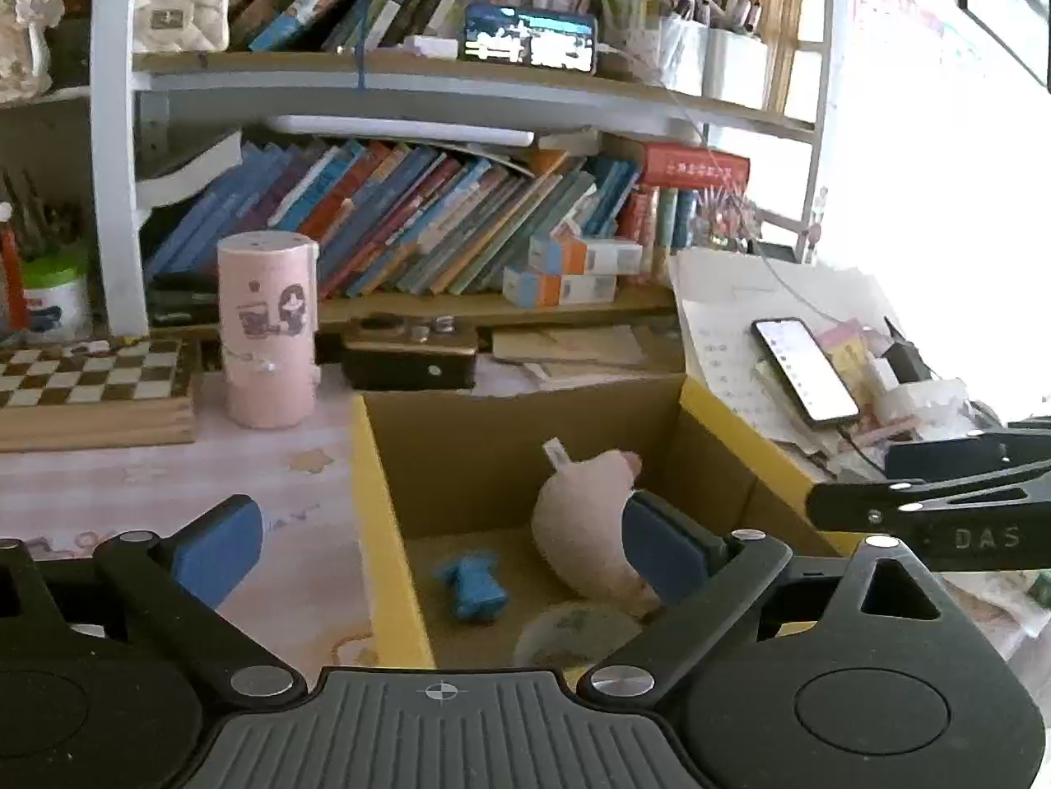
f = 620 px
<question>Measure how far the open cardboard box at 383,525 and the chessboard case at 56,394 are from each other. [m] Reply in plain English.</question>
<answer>From the open cardboard box at 383,525 to the chessboard case at 56,394 it is 0.369 meters.</answer>
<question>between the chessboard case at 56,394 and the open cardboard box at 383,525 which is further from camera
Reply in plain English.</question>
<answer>When the chessboard case at 56,394 and the open cardboard box at 383,525 are compared by camera distance, the farther is the chessboard case.</answer>
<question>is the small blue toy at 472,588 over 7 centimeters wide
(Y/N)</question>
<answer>N</answer>
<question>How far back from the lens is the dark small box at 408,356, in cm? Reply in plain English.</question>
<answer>In camera coordinates, the dark small box at 408,356 has a depth of 58.4 centimeters.</answer>
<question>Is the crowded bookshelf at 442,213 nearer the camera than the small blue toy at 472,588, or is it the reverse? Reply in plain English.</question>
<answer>Comparing the crowded bookshelf at 442,213 with the small blue toy at 472,588, the nearer to the camera is the small blue toy.</answer>
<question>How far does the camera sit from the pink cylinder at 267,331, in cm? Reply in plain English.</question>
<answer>The range from the camera to the pink cylinder at 267,331 is 49.2 centimeters.</answer>
